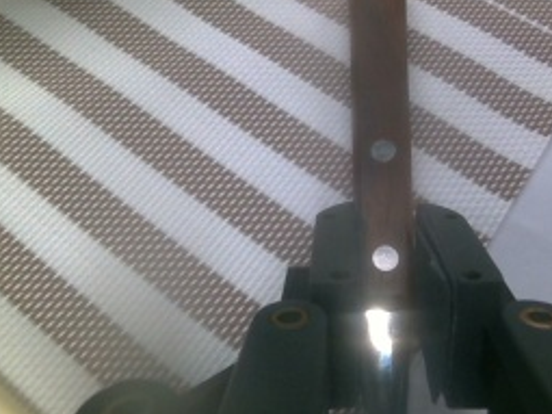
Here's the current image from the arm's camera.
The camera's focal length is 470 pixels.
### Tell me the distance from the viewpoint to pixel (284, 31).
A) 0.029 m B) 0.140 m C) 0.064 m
B

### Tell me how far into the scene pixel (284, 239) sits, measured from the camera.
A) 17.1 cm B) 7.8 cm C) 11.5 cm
C

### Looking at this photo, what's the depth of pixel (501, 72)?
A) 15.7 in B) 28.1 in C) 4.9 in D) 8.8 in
C

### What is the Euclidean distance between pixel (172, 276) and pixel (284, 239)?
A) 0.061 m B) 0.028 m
B

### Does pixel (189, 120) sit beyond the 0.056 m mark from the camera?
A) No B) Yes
B

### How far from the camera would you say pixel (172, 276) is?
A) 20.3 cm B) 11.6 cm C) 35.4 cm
B

